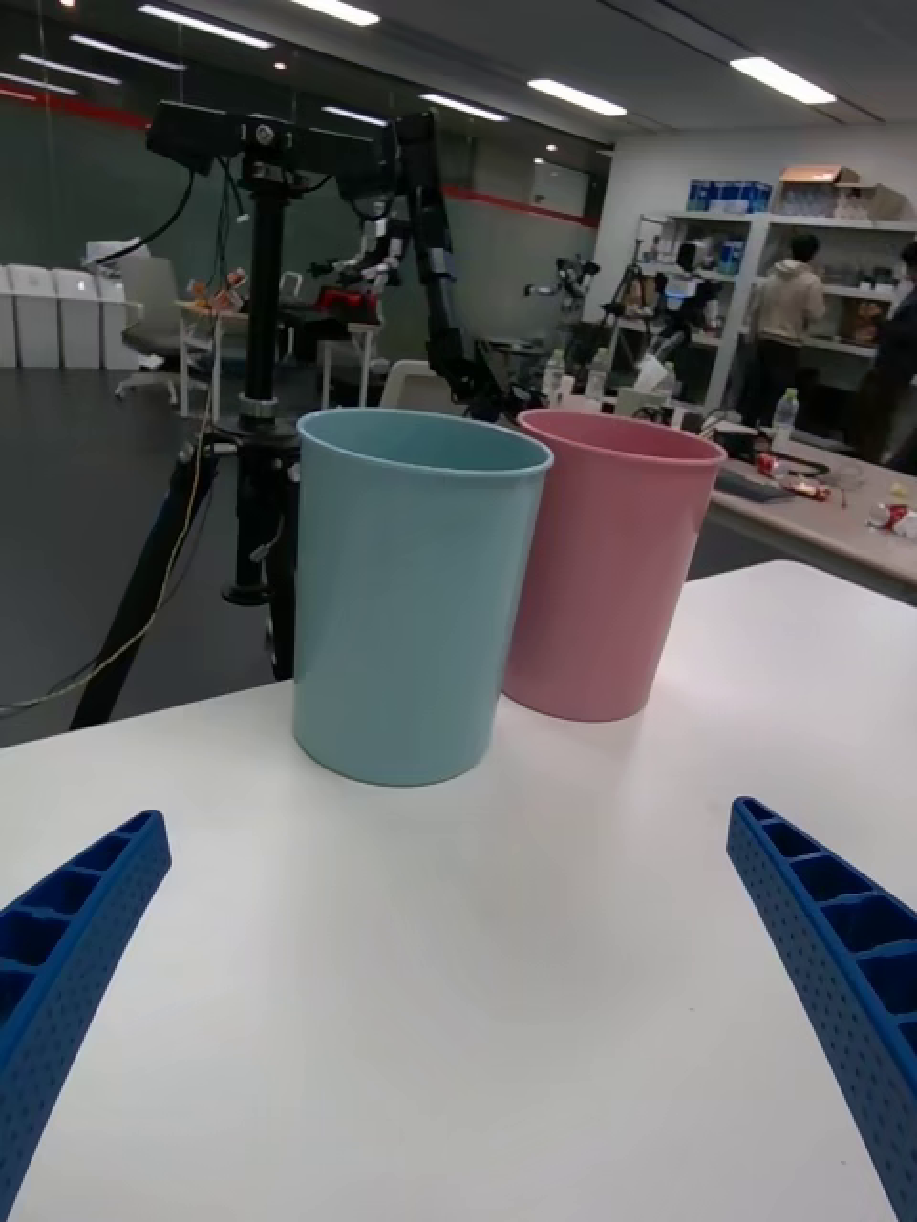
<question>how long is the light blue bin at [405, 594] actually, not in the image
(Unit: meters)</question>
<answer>around 0.268 m</answer>
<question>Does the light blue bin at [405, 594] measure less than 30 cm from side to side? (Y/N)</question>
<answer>Y</answer>
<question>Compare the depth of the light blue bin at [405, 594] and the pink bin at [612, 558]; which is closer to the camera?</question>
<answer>the light blue bin</answer>
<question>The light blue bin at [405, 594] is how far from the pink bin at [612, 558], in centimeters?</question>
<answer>around 18.3 cm</answer>
